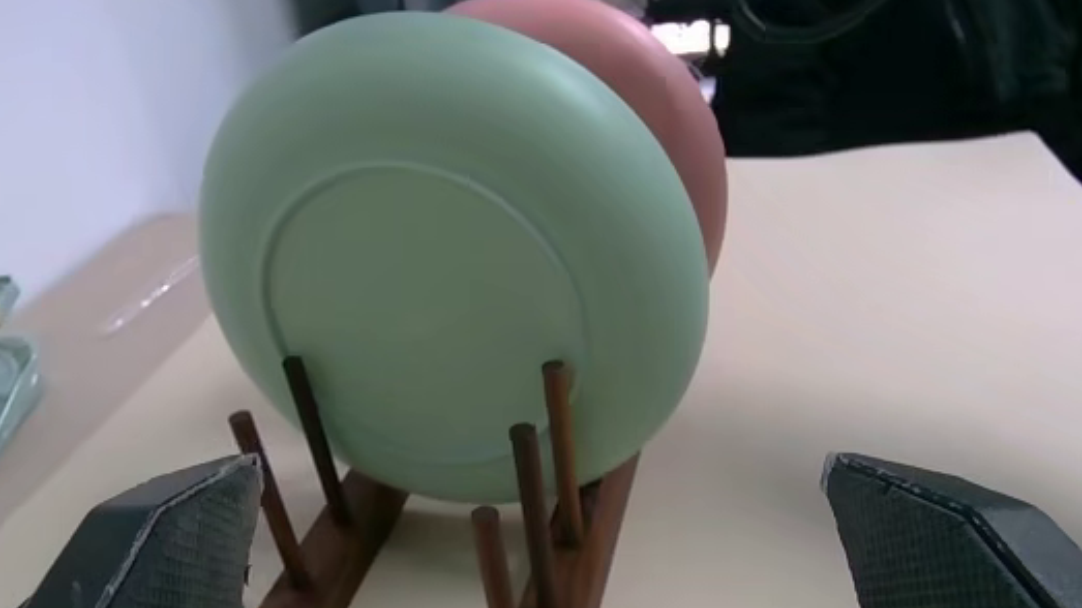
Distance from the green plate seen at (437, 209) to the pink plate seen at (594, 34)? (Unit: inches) 5.3 in.
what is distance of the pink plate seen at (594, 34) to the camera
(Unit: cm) 32.4 cm.
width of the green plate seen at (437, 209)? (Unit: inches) 6.8 in.
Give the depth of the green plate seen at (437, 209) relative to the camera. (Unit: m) 0.245 m.
